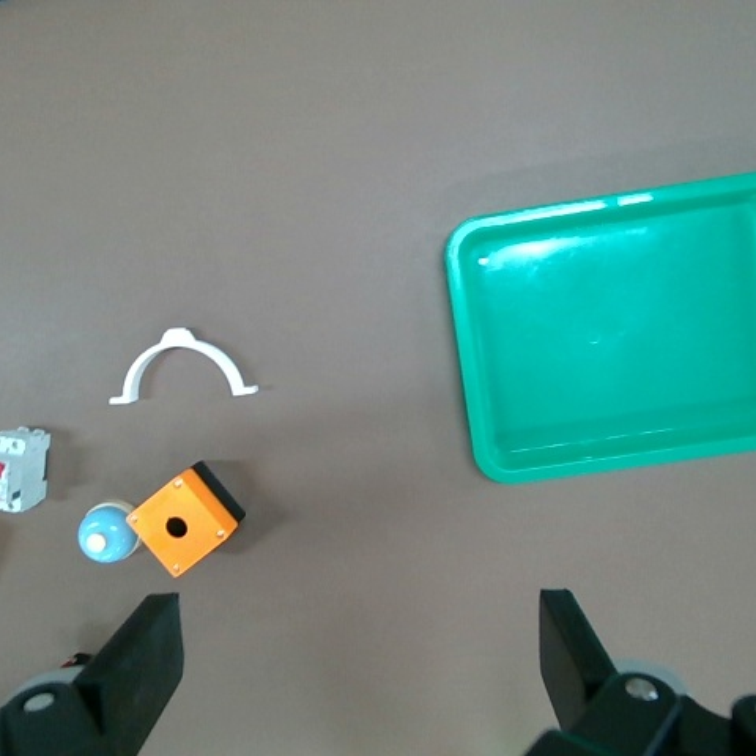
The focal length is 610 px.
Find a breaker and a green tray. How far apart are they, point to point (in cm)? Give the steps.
Breaker: pixel (7, 473), depth ≈ 58.8 cm
Green tray: pixel (633, 331), depth ≈ 61.0 cm
Gap in the image plane ≈ 63.2 cm
Depth gap = 61.0 - 58.8 = 2.2 cm
Distance = √(gap in the image plane² + depth gap²) = √(63.2² + 2.2²) = 63.2 cm
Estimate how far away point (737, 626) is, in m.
0.64
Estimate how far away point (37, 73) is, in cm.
60.3
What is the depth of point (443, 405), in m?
0.63
